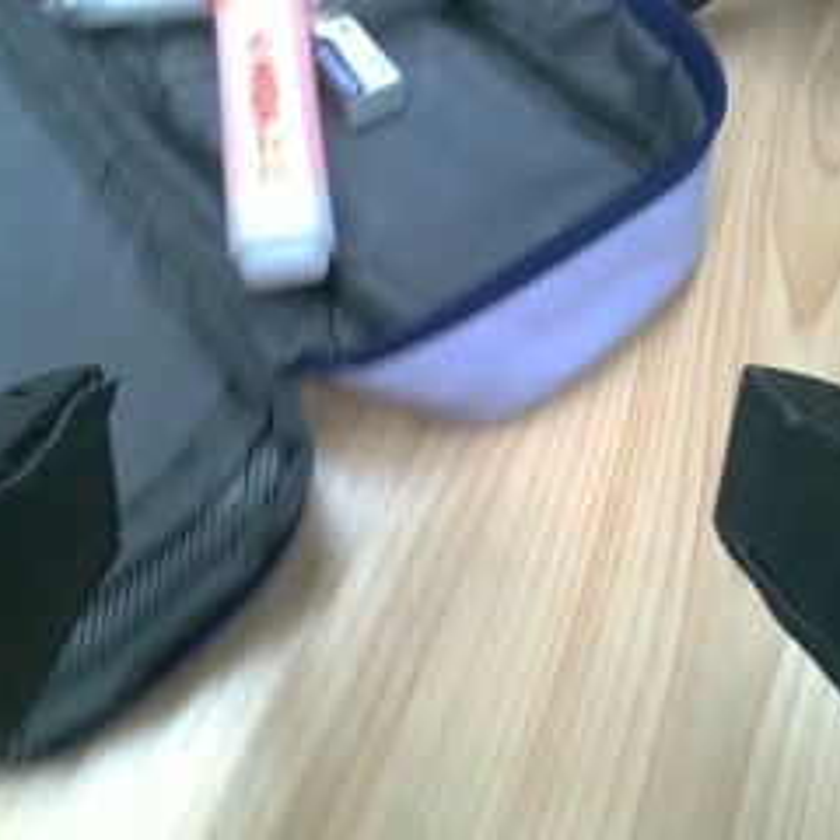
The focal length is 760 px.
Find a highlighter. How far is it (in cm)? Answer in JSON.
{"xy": [281, 225], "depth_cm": 17.8}
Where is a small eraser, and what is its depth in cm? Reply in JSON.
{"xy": [358, 71], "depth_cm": 21.3}
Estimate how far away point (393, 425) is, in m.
0.18
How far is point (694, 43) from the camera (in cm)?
19.0
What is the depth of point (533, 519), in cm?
17.4
